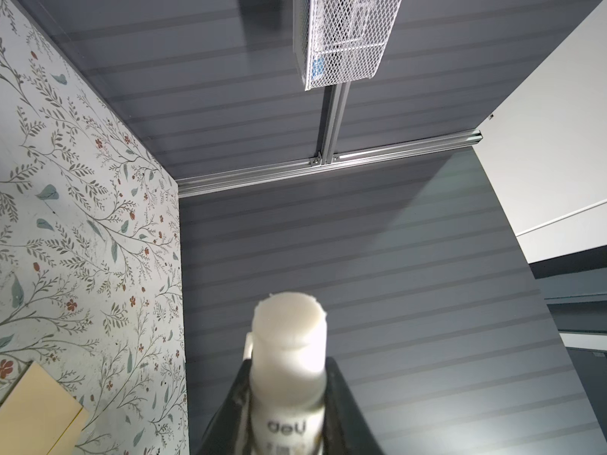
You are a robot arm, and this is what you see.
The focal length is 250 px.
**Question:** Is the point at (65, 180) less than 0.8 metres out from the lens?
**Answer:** Yes.

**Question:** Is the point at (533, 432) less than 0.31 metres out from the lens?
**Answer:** No.

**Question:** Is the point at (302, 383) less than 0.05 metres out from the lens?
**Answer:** No.

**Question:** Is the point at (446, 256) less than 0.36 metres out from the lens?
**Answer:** No.

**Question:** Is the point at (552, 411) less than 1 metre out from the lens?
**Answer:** Yes.

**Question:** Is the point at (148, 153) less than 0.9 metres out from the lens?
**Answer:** Yes.

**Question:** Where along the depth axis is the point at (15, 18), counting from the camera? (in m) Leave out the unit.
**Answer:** 0.286

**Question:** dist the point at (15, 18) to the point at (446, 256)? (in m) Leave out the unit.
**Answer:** 0.920

